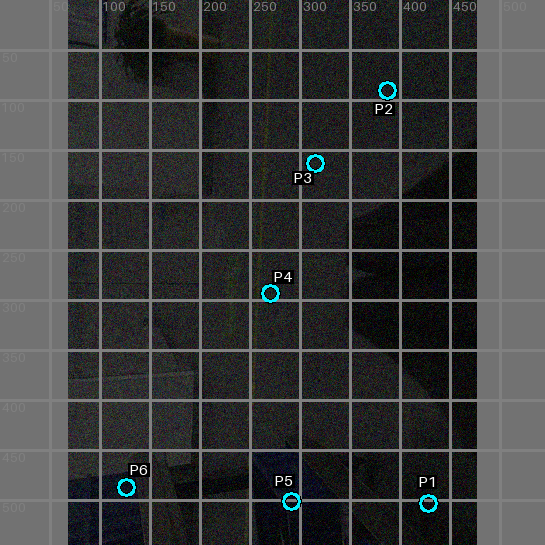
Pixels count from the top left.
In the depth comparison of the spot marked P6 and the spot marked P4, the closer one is the spot marked P6.
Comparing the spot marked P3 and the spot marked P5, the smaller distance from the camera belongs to the spot marked P5.
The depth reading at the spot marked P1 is 4 ft.
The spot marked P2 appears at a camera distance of 5 ft.
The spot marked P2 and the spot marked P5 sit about 5 ft from each other.
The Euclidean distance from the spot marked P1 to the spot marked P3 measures 5 ft.
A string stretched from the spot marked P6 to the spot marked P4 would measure 5 ft.
